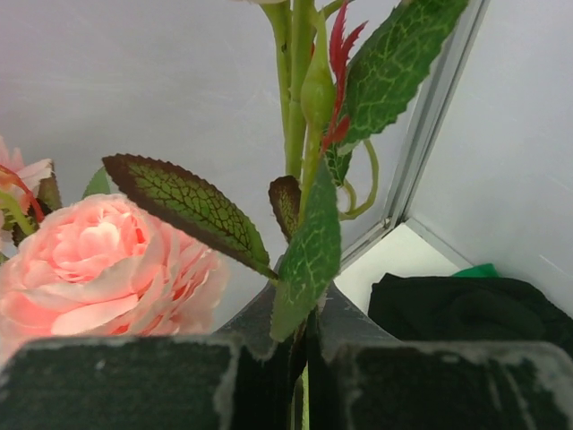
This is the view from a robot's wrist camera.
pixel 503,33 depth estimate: 37.8 centimetres.
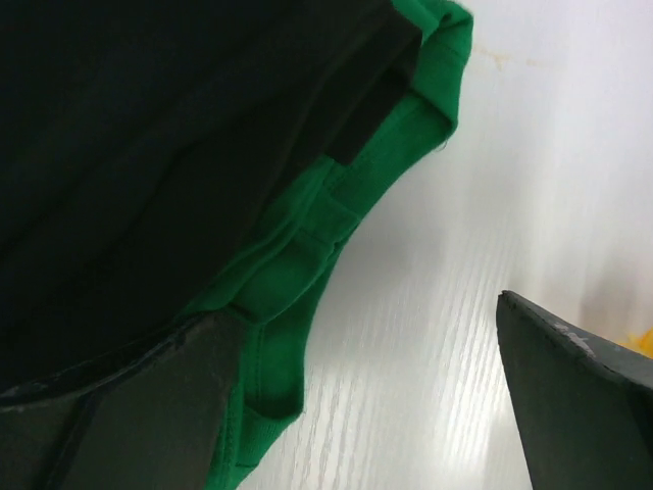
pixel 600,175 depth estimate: 18.3 centimetres.
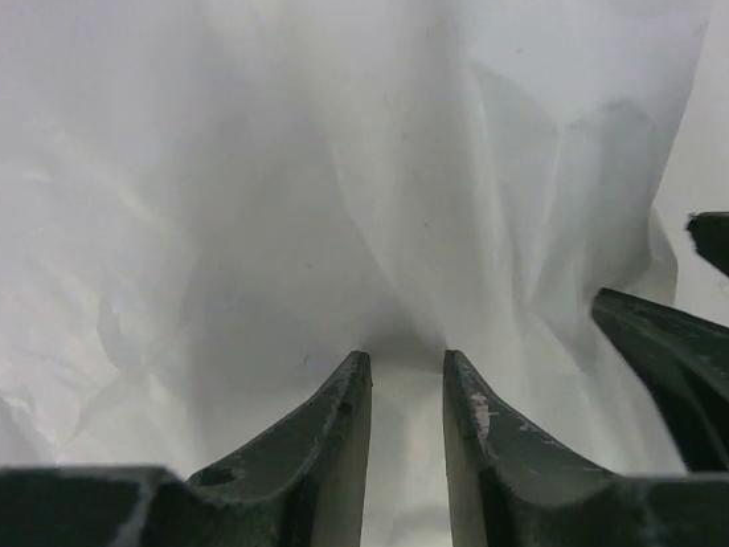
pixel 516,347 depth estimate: 17.7 centimetres.
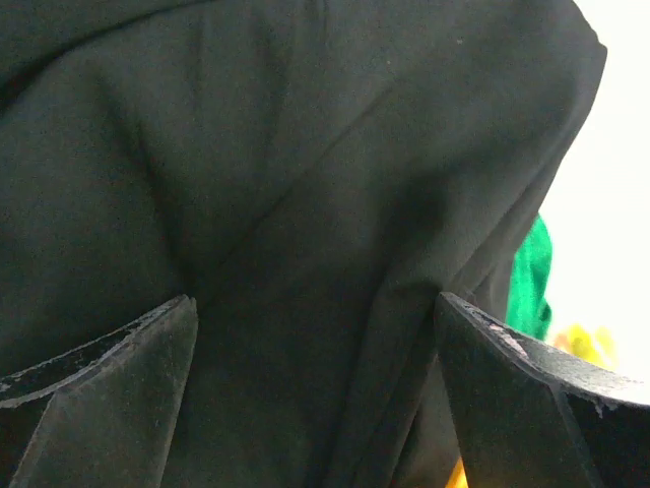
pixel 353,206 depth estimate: 14.3 centimetres.
